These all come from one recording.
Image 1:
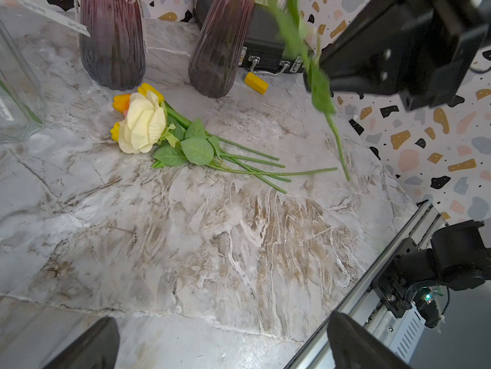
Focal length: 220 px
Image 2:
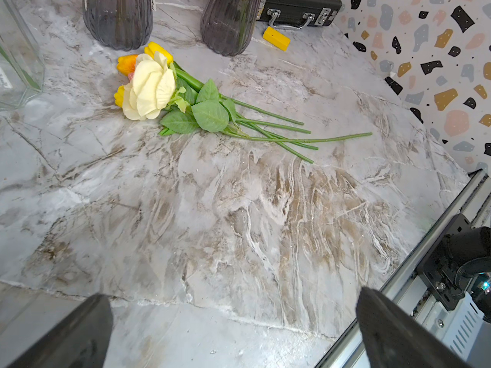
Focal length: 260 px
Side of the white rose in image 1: left.
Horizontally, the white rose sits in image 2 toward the left.
